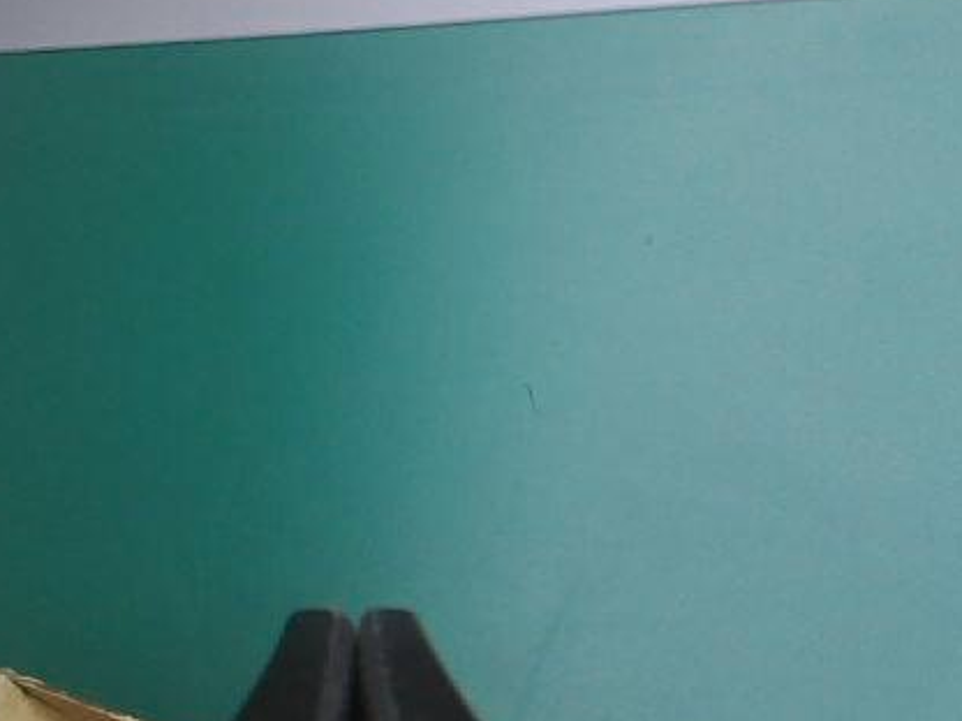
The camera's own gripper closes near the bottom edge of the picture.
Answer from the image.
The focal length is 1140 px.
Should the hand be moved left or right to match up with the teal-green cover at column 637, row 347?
right
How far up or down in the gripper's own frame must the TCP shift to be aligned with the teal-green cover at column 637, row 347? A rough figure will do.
8 centimeters down
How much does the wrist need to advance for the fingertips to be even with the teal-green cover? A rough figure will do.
35 centimeters
